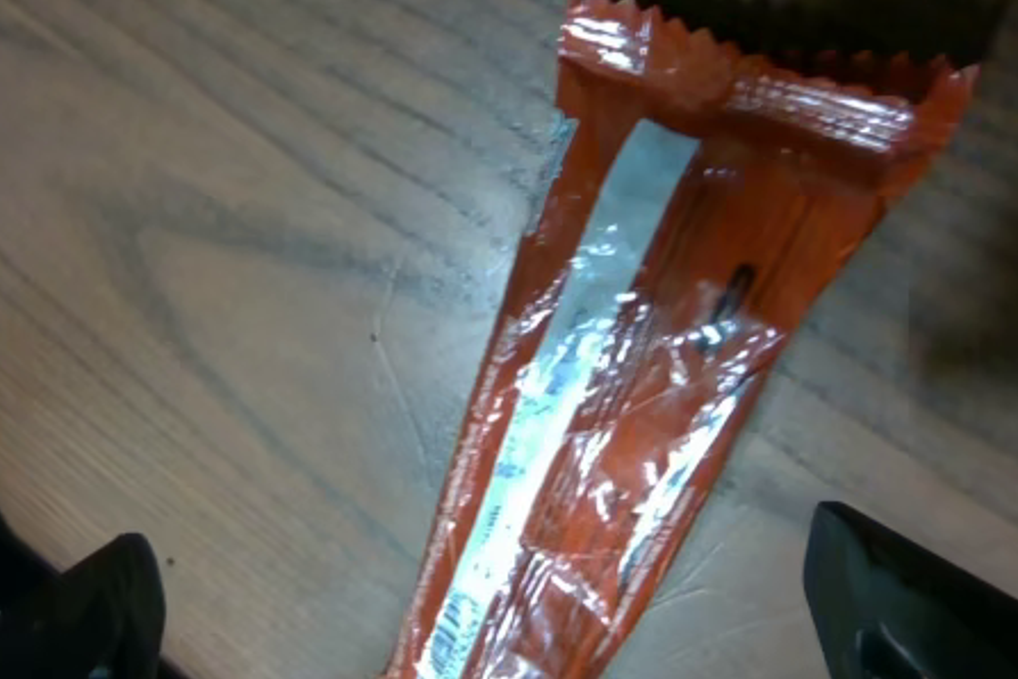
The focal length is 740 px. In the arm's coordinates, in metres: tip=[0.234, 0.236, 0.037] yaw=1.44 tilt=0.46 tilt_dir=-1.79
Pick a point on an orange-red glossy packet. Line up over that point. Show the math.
Orange-red glossy packet: pixel (741, 162)
Where the gripper would land: (553, 456)
Gap right in the picture ≈ 0.022 m
Gap up in the picture ≈ 0.051 m
Picture right, in the arm's axes = (cos(yaw), sin(yaw)) = (cos(1.44), sin(1.44)) = (0.130, 0.991)
Picture up, in the arm's axes = (-sin(yaw), cos(yaw)) = (-0.991, 0.130)
Move = gap right × picture right + gap up × picture up = 0.022 × (0.130, 0.991) + 0.051 × (-0.991, 0.130) = (-0.048, 0.028) m
Target = tip + move = (0.234, 0.236) + (-0.048, 0.028) = (0.186, 0.264) m
Length of the move = √((-0.048)² + 0.028²) = 0.056 m
Lined up before the move (within 0.02 m)? 0.056 ≥ 0.02, so no
